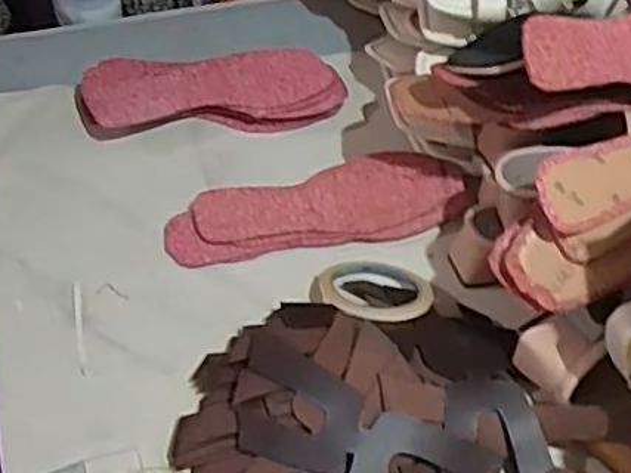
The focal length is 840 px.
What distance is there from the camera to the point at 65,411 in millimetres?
678

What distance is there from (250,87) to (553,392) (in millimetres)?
436

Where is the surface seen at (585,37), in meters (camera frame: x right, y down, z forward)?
(0.216, -0.159, 0.669)

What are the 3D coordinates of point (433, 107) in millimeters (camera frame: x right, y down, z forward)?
(107, -117, 758)

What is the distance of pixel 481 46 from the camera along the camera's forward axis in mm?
710

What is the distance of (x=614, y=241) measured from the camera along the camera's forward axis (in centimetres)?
64.3

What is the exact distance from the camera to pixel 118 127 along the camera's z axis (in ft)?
2.812

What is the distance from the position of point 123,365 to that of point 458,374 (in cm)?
27.8

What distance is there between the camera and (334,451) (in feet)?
2.088

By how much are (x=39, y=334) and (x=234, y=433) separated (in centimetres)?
19.1

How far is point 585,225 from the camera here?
630 millimetres

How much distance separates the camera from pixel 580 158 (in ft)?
2.066

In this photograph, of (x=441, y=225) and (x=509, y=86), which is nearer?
(x=509, y=86)

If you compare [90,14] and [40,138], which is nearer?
[40,138]

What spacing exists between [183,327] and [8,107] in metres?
0.332

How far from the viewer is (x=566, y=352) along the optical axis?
67.5 centimetres

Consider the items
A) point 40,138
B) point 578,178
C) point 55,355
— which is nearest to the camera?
point 578,178

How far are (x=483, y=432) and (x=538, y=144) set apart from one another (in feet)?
0.856

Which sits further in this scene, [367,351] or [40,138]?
[40,138]

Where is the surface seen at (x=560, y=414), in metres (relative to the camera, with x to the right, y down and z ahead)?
(0.194, 0.141, 0.663)

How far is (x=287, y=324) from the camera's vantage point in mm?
724

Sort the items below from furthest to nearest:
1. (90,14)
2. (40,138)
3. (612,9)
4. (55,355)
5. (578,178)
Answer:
(90,14) > (40,138) > (612,9) > (55,355) > (578,178)

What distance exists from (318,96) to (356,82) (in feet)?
0.294
